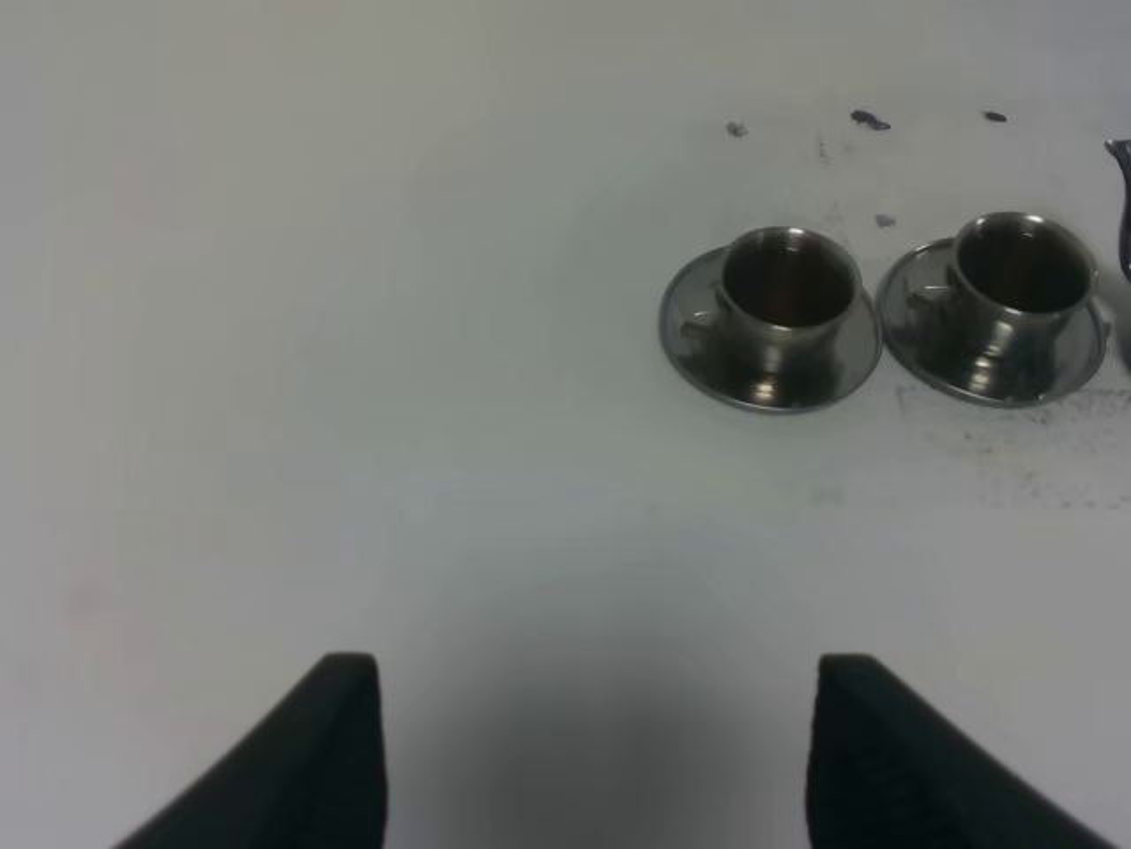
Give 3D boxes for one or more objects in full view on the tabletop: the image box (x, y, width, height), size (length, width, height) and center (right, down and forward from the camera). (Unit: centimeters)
1. metal saucer: [877, 239, 229, 170], [9.3, 6.8, 1.6], [17.7, -3.9, 45.9] cm

